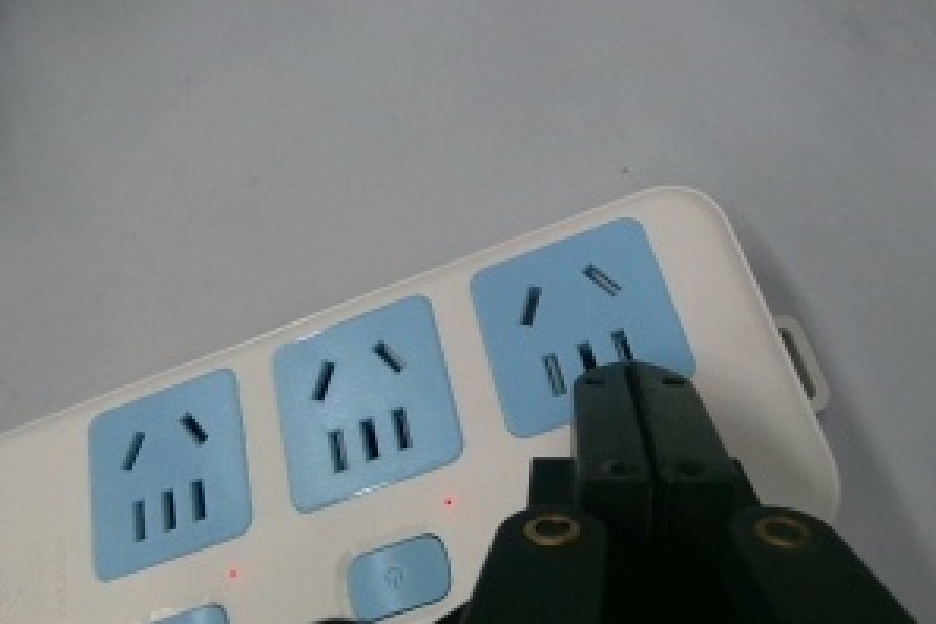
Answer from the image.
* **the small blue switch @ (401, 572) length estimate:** 0.018 m
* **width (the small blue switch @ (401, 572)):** 0.011 m
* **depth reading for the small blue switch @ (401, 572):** 0.115 m
